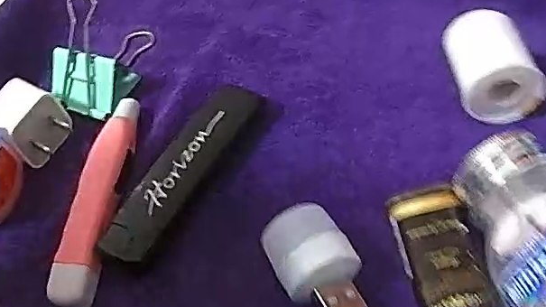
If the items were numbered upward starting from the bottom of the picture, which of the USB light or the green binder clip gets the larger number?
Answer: The green binder clip.
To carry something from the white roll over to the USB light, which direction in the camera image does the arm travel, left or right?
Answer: Left.
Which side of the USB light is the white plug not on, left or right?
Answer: Right.
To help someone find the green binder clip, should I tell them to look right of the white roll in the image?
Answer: No.
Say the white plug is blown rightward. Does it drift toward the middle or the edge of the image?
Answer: The middle.
